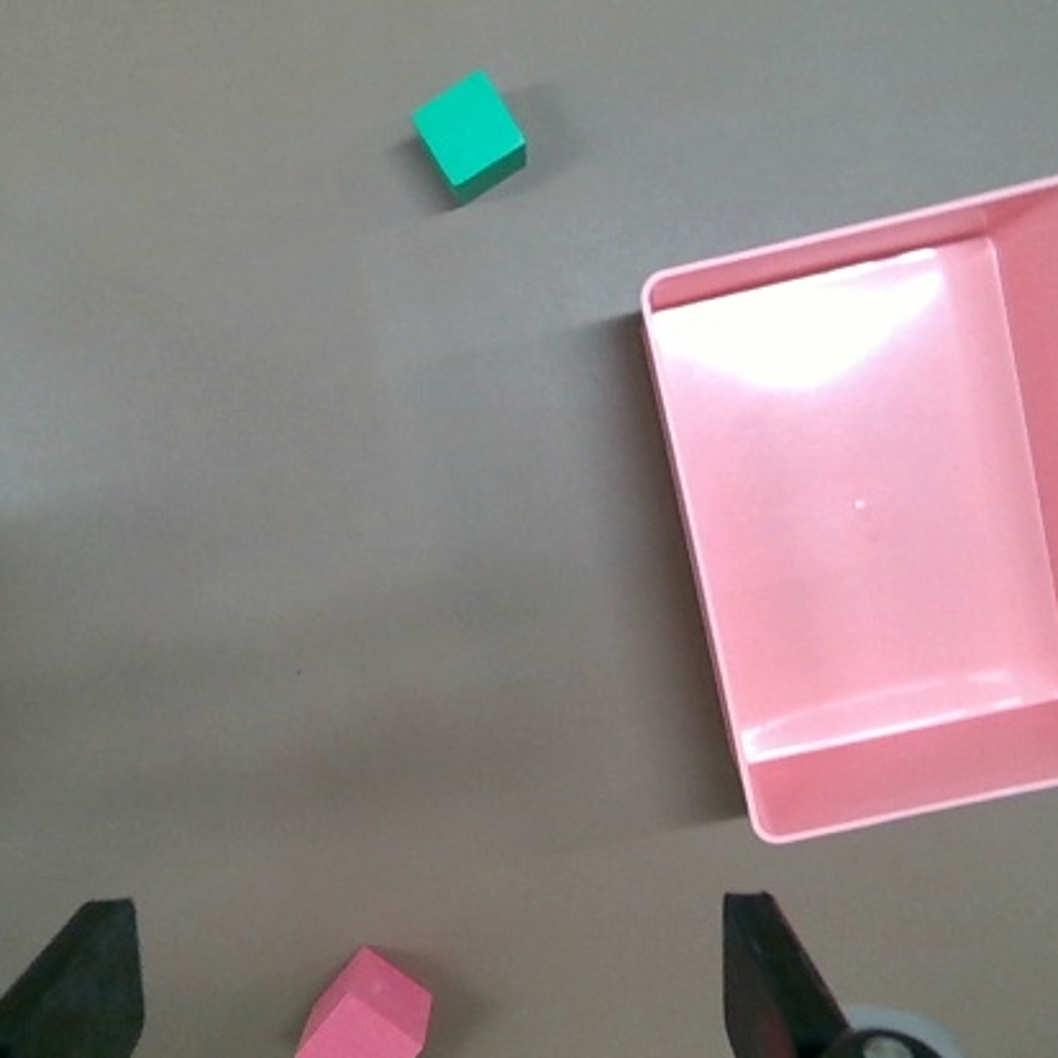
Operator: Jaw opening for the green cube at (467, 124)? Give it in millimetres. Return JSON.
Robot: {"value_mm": 49}
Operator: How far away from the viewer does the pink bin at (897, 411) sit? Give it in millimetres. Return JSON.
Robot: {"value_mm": 618}
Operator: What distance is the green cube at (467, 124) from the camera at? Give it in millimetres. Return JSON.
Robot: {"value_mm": 562}
